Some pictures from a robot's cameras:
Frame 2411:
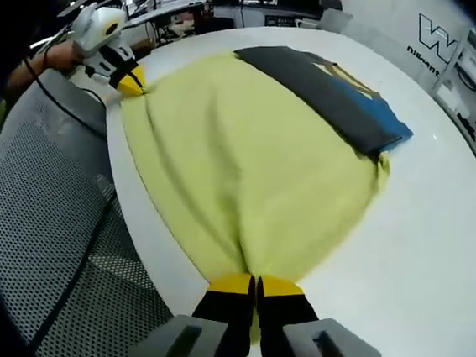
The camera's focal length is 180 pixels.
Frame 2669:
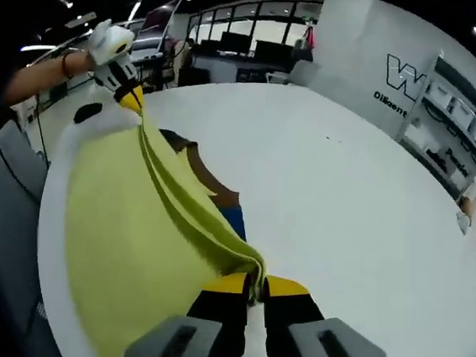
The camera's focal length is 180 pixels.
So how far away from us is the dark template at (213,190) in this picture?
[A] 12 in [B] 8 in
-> [B]
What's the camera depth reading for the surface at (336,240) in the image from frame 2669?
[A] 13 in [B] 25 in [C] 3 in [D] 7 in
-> [D]
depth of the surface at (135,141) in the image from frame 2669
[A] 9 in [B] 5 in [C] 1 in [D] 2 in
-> [A]
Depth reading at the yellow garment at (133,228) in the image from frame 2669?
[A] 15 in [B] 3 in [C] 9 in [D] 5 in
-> [D]
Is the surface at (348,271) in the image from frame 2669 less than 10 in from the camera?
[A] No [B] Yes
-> [B]
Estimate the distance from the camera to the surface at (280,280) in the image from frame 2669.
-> 4 in
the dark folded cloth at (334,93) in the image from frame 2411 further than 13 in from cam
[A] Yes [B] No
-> [B]
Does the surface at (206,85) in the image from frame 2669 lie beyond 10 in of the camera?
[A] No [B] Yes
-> [B]
